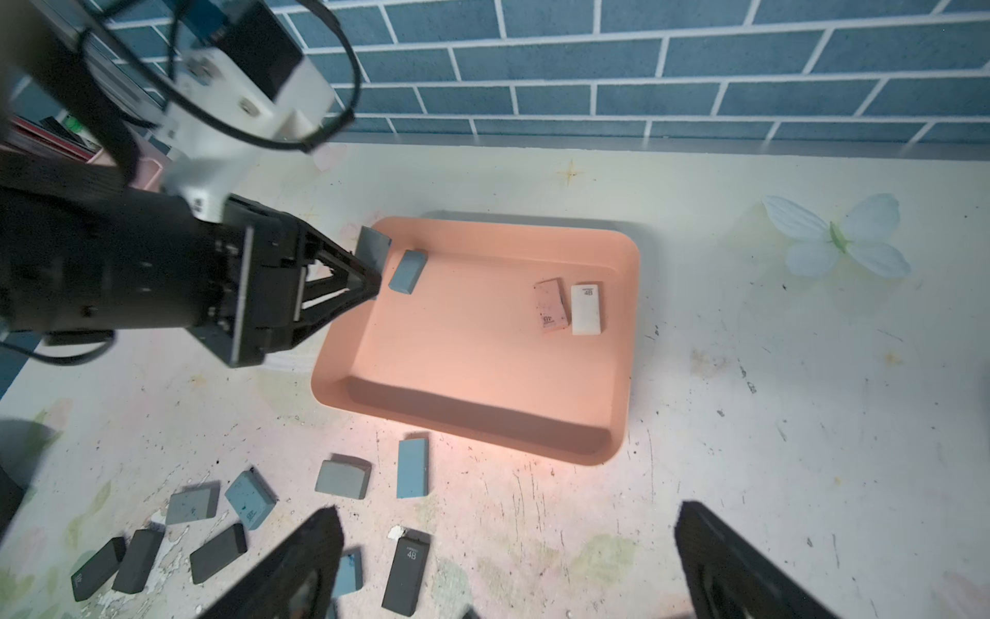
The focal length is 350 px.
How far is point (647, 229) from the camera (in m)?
0.354
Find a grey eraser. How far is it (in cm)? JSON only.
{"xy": [342, 478], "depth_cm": 30.9}
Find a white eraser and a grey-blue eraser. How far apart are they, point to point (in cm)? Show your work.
White eraser: at (586, 321), depth ~ 32.3 cm
Grey-blue eraser: at (414, 259), depth ~ 38.3 cm
Offset in the image plane ~ 18.5 cm
Depth offset = 38.3 - 32.3 = 6.0 cm
Distance = sqrt(offset in the image plane**2 + depth offset**2) = sqrt(18.5**2 + 6.0**2) = 19.4 cm
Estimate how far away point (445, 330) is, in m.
0.353
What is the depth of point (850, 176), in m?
0.334
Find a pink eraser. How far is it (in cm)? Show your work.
Pixel: (548, 289)
Edge pixels: (544, 282), (555, 329)
Apparent size = sqrt((555 - 544)**2 + (329 - 282)**2) = 48 px
True size ~ 4.7 cm
Depth = focal length * true size / apparent size = 350 * 4.7 / 48 = 34.3 cm
